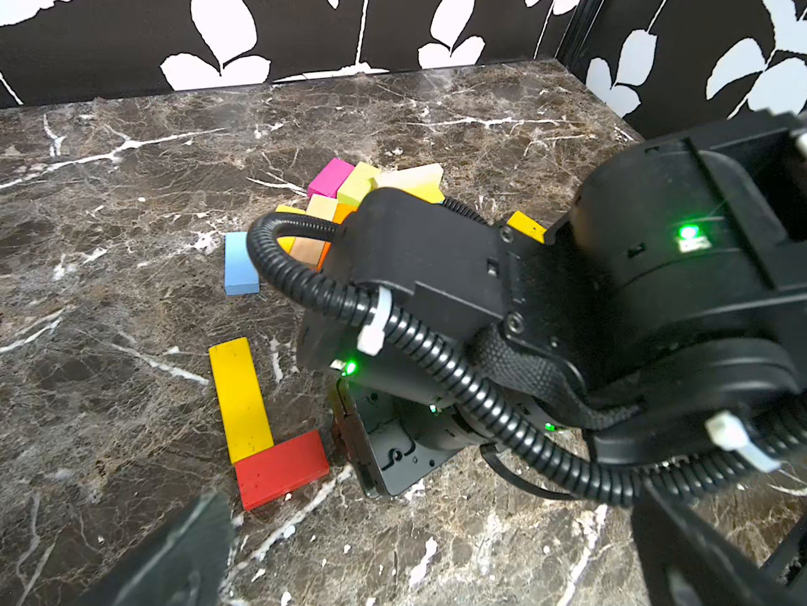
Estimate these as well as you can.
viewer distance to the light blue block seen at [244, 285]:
37.8 cm
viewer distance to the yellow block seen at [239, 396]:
31.9 cm
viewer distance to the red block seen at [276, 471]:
29.4 cm
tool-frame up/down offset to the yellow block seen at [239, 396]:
13.6 cm down
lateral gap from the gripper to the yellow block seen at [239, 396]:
14.2 cm left
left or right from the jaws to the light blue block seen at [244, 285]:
left
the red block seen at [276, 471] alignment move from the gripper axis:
10.5 cm left and 16.3 cm down
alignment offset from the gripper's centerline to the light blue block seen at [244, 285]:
16.4 cm left and 9.4 cm down
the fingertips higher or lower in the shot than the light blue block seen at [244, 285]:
lower
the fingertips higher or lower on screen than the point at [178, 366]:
lower
